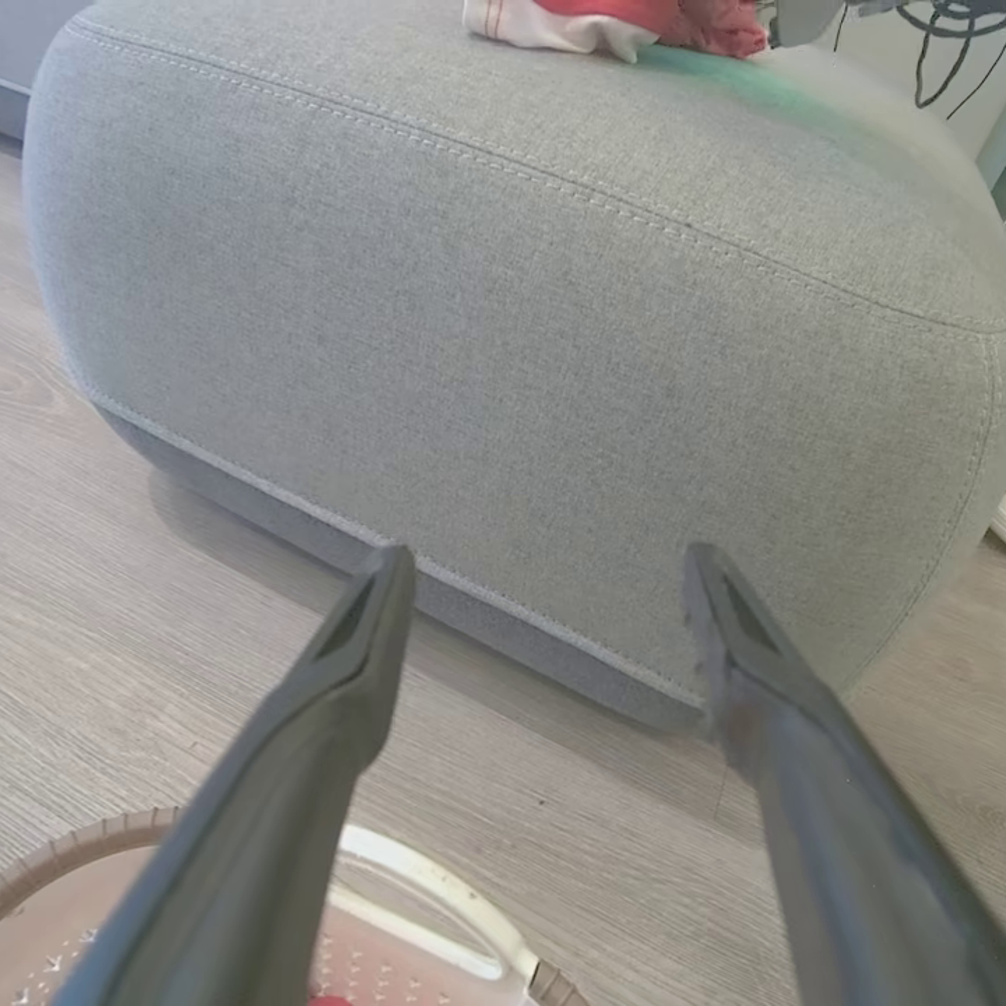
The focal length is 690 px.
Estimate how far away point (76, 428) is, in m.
0.589
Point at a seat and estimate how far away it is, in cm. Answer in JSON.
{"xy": [517, 320], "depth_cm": 29.3}
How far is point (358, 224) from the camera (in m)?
0.303
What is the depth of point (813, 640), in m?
0.325
